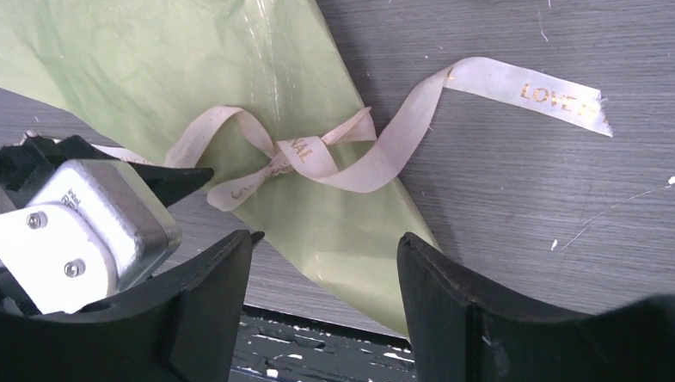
> Which of pixel (648, 77) and pixel (52, 284) is at the greater distance from the camera?
Pixel (648, 77).
> Along the viewing direction, how far away is pixel (369, 63), in cm?
It's roughly 29 cm from the lens.
> More than 10 cm between the camera and pixel (248, 64)? Reply YES or NO.
YES
> How far is pixel (564, 59) from me, looking through this camera, in cm?
That's 25 cm.
> Is pixel (608, 50) out past 19 cm from the camera? Reply YES or NO.
YES
